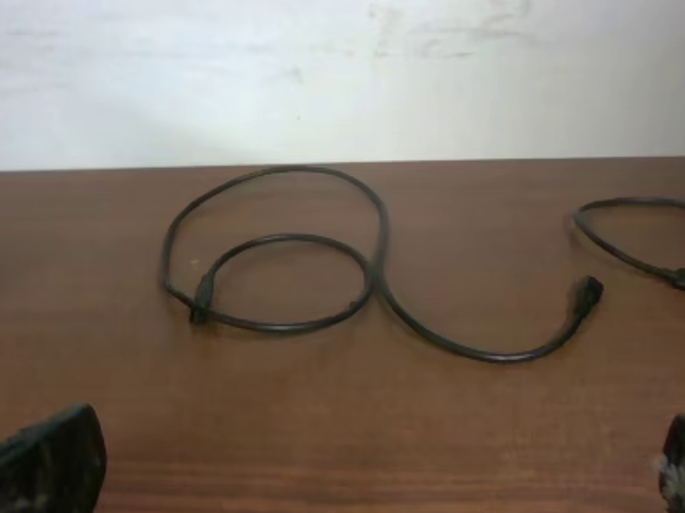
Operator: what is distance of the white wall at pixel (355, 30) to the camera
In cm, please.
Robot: 55 cm
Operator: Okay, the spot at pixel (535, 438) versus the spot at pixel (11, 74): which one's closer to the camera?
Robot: the spot at pixel (535, 438)
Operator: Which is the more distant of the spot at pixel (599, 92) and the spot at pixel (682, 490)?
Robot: the spot at pixel (599, 92)
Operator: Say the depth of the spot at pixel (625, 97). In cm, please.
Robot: 55 cm
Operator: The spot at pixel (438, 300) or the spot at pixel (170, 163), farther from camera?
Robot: the spot at pixel (170, 163)
